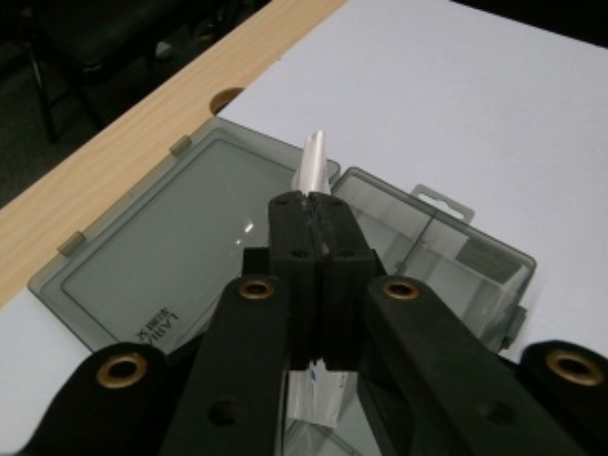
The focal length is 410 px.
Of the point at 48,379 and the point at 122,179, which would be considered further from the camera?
the point at 122,179

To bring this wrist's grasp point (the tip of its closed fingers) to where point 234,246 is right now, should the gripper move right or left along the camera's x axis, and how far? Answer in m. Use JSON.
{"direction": "left", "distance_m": 0.053}

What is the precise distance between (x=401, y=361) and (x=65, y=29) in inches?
40.10

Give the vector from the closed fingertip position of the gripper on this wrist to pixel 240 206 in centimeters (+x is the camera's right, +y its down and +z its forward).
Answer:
(-5.2, -1.9, 20.0)

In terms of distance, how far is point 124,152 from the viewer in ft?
1.243

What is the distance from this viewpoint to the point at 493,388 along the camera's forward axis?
0.053 meters

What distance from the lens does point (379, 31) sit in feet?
1.436

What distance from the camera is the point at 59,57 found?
0.810 meters

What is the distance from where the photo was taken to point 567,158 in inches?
13.63

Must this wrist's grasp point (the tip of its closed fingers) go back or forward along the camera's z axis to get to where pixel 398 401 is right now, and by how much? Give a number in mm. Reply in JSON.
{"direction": "back", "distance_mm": 44}

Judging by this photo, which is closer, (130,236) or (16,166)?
(130,236)

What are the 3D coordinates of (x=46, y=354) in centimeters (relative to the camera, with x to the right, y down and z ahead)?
(-16.8, 8.2, 25.7)

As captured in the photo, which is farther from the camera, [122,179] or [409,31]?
[409,31]

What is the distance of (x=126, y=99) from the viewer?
1.324m

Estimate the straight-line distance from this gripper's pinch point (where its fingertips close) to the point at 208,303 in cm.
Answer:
18.0

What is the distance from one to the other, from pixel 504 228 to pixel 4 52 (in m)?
1.858

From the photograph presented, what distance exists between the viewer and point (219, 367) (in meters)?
0.055

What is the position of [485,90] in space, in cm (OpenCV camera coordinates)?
(16.7, -12.8, 39.1)

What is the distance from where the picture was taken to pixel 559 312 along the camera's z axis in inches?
10.87

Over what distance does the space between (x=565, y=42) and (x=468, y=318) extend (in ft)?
1.082

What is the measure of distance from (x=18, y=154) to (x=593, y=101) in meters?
1.415

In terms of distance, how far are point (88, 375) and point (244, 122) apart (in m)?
0.330

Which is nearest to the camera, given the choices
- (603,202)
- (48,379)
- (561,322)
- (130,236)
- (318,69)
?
(48,379)

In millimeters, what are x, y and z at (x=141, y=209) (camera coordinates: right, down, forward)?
(-126, -14, 311)

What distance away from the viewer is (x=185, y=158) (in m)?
0.337

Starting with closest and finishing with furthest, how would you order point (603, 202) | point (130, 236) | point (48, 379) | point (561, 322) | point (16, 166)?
point (48, 379)
point (561, 322)
point (130, 236)
point (603, 202)
point (16, 166)

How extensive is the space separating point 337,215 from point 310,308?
0.027 meters
